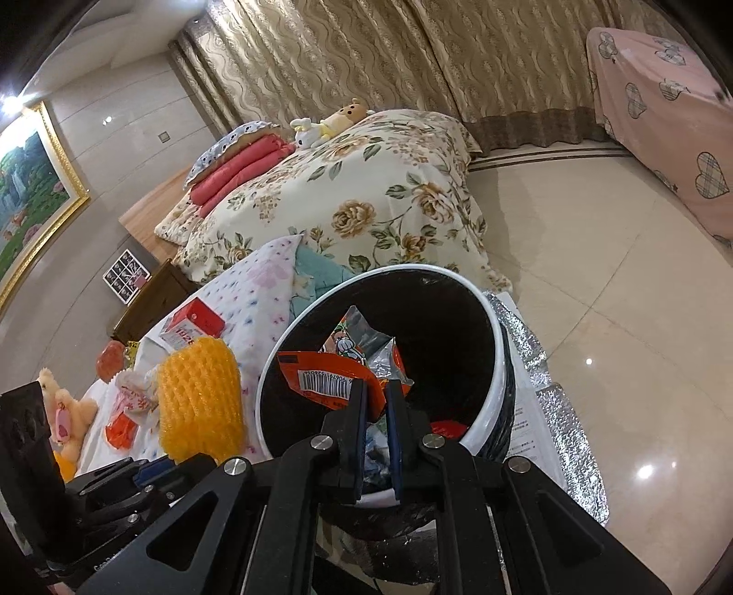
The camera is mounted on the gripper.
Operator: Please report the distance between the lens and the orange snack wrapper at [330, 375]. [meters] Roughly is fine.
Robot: 0.13
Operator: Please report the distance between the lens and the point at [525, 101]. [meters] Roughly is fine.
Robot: 1.16
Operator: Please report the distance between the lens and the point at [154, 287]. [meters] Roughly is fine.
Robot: 1.16
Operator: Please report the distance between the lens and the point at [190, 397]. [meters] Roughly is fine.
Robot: 0.13
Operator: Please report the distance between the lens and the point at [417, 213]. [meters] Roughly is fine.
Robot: 0.74
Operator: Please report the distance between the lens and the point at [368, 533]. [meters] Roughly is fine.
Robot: 0.15
